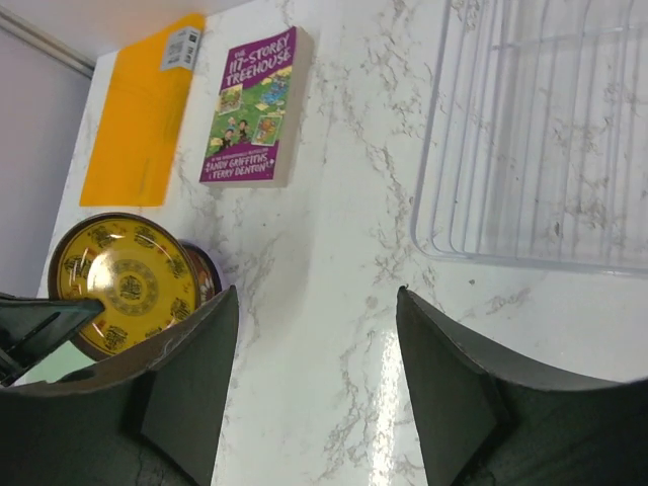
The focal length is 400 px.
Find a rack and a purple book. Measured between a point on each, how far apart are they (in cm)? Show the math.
Rack: at (534, 169), depth ~ 34.2 cm
Purple book: at (255, 126), depth ~ 49.0 cm
Difference in the image plane ~ 27.9 cm
Depth difference = 49.0 - 34.2 = 14.8 cm
Total distance = sqrt(difference in the image plane**2 + depth difference**2) = sqrt(27.9**2 + 14.8**2) = 31.6 cm
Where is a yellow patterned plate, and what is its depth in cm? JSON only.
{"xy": [115, 258], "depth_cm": 37.2}
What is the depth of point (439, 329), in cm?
10.2
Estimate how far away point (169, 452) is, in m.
0.082
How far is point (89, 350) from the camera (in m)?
0.377
